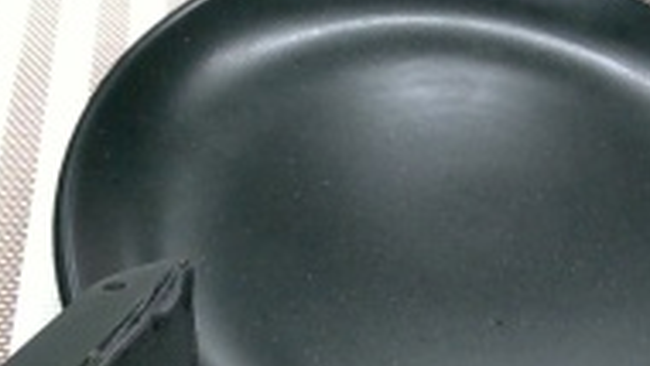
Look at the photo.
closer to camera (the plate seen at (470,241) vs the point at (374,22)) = the plate seen at (470,241)
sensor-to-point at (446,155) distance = 23 centimeters
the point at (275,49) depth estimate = 24 centimeters
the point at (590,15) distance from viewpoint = 25 centimeters
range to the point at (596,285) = 20 centimeters
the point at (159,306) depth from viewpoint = 9 centimeters
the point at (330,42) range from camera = 25 centimeters
